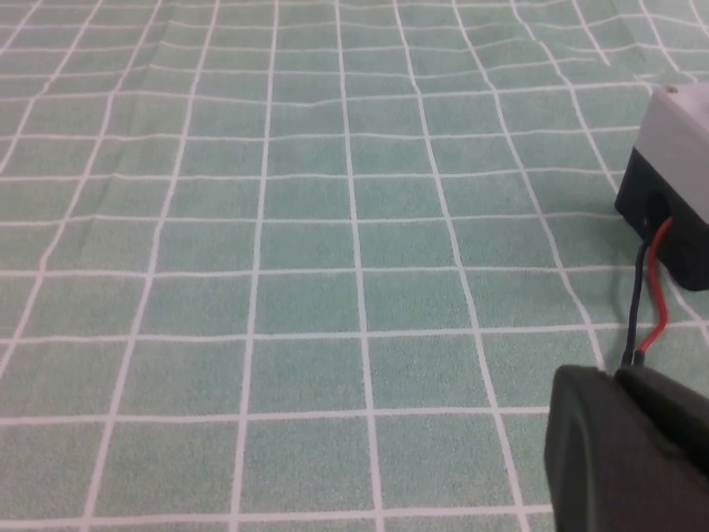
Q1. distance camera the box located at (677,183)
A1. Close to 30.1 centimetres.

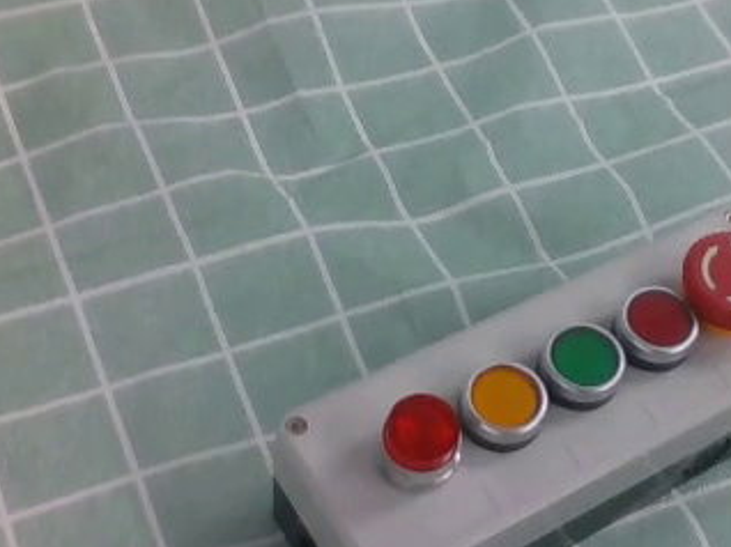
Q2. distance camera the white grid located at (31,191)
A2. Close to 58.6 centimetres.

